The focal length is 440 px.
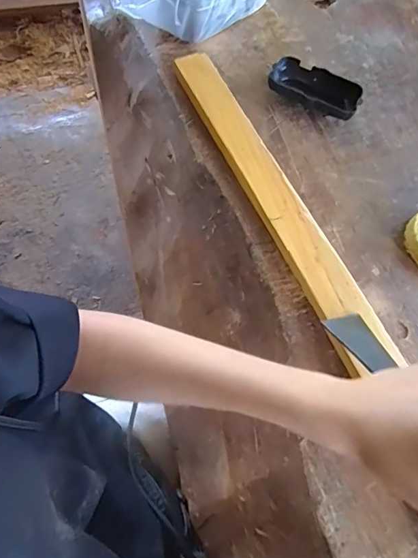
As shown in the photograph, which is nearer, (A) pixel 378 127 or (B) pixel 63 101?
(A) pixel 378 127

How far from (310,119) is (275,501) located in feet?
1.299

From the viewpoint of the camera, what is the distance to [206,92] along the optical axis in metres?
0.469

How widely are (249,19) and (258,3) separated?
22 mm

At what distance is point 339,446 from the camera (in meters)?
0.295

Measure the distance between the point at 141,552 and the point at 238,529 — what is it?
0.316 ft

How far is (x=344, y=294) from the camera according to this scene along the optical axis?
41.1cm

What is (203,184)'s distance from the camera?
475mm

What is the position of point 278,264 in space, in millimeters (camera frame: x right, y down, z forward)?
(69, -16, 438)

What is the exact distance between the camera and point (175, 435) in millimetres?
530

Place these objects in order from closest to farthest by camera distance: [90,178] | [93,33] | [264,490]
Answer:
1. [264,490]
2. [93,33]
3. [90,178]

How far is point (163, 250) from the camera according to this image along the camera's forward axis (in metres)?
0.533

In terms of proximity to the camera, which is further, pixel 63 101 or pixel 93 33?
pixel 63 101

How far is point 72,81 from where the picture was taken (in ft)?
4.641

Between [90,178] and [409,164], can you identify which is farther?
[90,178]

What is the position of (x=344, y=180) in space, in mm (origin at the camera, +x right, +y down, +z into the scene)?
(150, -110, 478)

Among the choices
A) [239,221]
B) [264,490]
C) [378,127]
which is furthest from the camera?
[378,127]

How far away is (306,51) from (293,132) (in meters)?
0.142

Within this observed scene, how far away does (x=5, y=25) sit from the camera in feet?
4.666

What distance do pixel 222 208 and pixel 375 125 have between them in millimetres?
216

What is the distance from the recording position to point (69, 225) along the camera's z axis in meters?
1.196

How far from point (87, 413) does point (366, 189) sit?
1.253ft

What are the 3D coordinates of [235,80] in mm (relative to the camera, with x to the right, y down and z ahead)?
(34, -251, 521)
